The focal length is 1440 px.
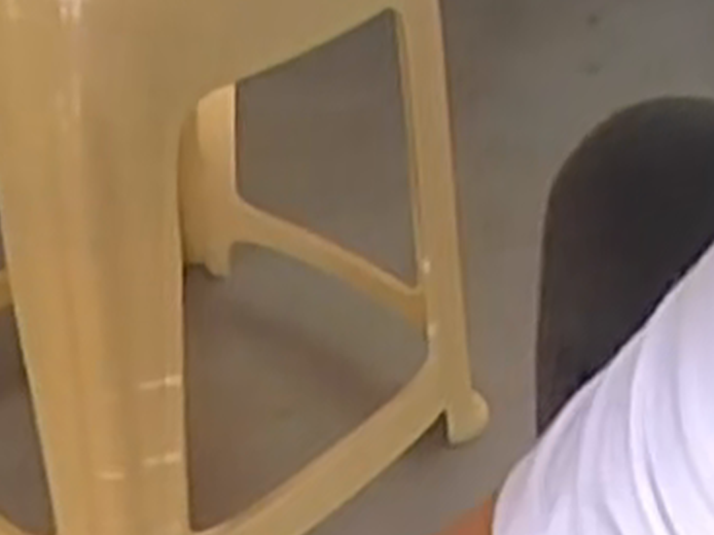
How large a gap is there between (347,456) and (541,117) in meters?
0.664

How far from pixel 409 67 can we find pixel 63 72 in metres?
0.244

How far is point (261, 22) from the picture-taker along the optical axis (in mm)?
786

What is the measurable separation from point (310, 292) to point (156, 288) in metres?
0.401

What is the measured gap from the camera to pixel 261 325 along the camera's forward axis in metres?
1.161

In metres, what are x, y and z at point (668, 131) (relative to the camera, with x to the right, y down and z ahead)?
(0.133, -0.058, 0.614)

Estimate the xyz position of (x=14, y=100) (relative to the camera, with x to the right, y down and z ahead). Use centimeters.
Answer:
(-18.1, -8.8, 77.3)

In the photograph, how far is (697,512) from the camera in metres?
0.260

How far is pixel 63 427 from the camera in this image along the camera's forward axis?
830mm

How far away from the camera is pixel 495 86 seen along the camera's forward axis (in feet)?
5.177

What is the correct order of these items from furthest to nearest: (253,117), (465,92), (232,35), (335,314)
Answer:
(465,92) → (253,117) → (335,314) → (232,35)

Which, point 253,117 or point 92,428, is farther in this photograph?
point 253,117

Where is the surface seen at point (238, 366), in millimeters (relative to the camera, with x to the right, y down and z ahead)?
(-92, 77, 1128)

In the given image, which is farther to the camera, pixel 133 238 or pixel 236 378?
pixel 236 378

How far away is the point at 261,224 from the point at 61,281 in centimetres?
46.5

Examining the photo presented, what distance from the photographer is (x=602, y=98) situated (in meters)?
1.699

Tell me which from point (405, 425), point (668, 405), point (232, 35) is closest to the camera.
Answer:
point (668, 405)

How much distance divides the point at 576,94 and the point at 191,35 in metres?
0.988

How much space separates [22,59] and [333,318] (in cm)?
48.7

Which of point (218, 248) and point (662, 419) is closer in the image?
point (662, 419)

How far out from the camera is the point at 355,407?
1160 mm

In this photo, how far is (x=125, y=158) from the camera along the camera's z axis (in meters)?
0.764

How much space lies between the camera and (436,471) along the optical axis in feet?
3.610
